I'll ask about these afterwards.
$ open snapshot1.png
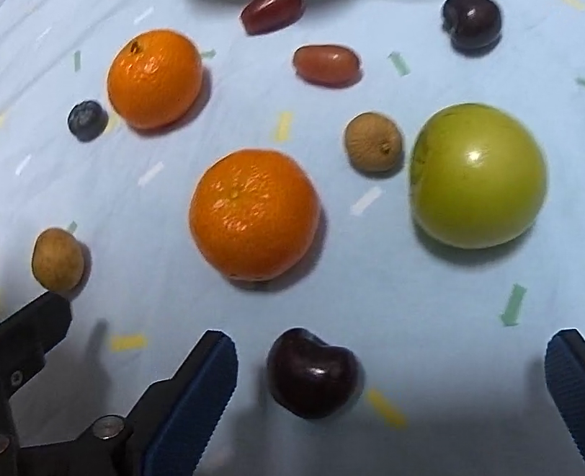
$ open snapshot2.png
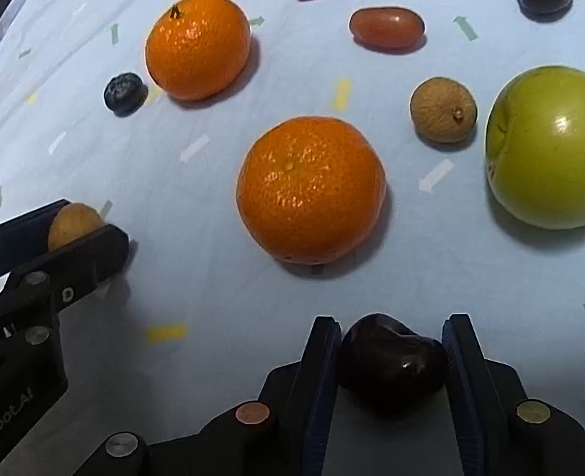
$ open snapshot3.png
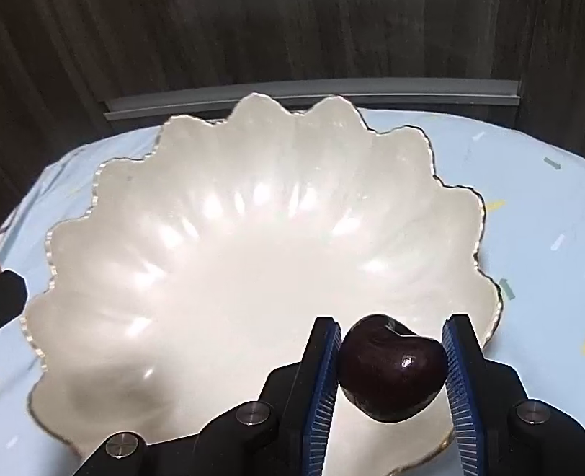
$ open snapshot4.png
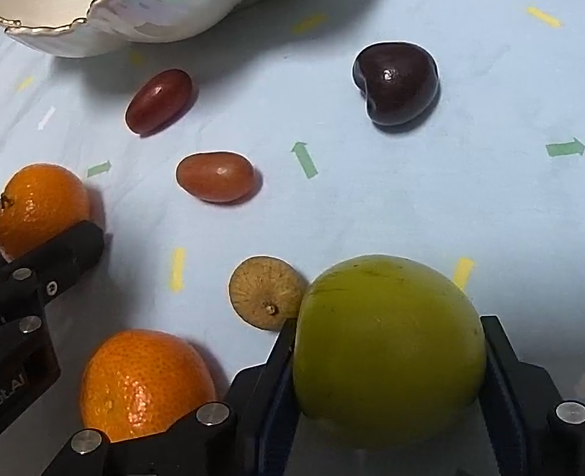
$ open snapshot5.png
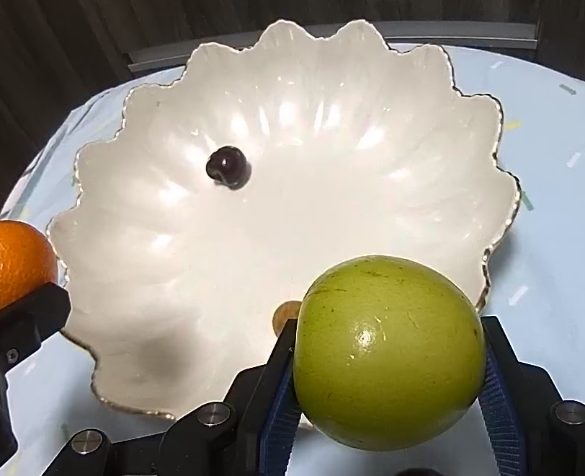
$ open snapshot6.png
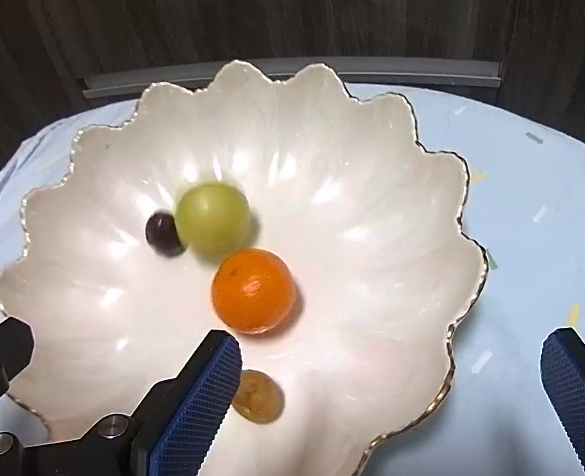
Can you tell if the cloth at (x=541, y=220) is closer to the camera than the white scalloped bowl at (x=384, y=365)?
no
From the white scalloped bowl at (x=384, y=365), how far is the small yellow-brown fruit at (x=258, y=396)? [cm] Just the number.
6.6
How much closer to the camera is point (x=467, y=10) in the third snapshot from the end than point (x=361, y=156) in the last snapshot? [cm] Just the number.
12.9
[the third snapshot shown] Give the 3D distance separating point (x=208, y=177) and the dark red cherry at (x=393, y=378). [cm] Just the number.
25.7
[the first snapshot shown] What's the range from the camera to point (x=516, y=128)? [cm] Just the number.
12.3
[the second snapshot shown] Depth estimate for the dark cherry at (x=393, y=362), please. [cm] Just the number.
10.4
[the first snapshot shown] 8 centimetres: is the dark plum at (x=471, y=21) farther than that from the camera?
yes
